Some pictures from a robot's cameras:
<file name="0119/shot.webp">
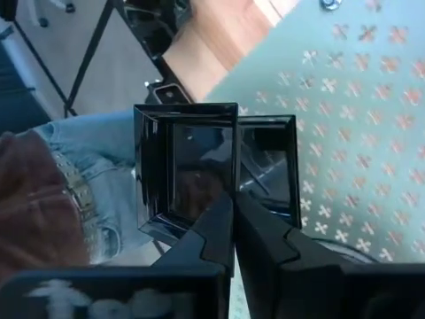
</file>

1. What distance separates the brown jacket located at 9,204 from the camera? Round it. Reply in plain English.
46 cm.
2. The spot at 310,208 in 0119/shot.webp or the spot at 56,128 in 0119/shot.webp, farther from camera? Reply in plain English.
The spot at 56,128 in 0119/shot.webp is farther.
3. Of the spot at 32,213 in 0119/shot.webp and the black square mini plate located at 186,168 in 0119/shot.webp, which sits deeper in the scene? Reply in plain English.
The spot at 32,213 in 0119/shot.webp is the farther one.
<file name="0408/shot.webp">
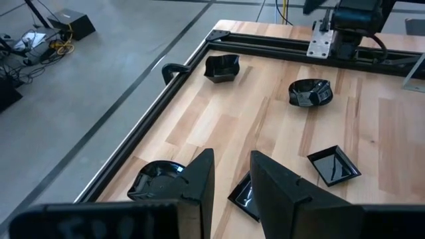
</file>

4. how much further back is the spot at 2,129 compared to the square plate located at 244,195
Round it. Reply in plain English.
About 149 cm.
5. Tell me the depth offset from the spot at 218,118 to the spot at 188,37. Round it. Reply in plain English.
By about 192 cm.
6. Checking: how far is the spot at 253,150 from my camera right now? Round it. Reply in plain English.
Close to 42 cm.
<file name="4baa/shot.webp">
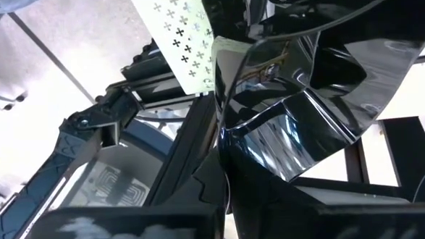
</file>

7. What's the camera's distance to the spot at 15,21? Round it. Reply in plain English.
I'd say 164 cm.
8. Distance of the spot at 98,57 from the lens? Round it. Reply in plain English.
Depth: 167 cm.
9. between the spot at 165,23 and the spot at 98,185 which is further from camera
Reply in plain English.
The spot at 98,185 is the farther one.
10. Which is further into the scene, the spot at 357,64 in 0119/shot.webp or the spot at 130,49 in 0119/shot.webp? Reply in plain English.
I think the spot at 130,49 in 0119/shot.webp.
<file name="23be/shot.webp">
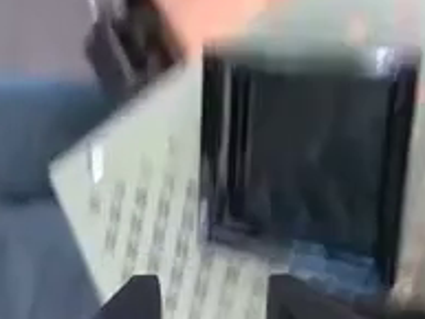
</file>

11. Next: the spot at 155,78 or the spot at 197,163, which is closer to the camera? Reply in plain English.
The spot at 197,163, it seems.
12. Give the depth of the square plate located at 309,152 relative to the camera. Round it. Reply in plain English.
Close to 21 cm.
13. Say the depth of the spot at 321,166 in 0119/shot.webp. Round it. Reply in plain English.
Maybe 15 cm.
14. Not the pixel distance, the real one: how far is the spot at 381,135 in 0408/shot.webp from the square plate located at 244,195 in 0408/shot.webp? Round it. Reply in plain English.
Estimated: 29 cm.
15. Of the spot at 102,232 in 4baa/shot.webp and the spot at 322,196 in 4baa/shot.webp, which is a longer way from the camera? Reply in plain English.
The spot at 322,196 in 4baa/shot.webp is deeper.
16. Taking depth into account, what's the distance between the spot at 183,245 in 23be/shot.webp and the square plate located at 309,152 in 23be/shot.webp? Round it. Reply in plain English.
Just about 7 cm.
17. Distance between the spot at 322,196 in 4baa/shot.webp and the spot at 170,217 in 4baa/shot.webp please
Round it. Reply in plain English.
It's about 52 cm.
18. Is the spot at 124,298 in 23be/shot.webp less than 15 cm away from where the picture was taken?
Yes.
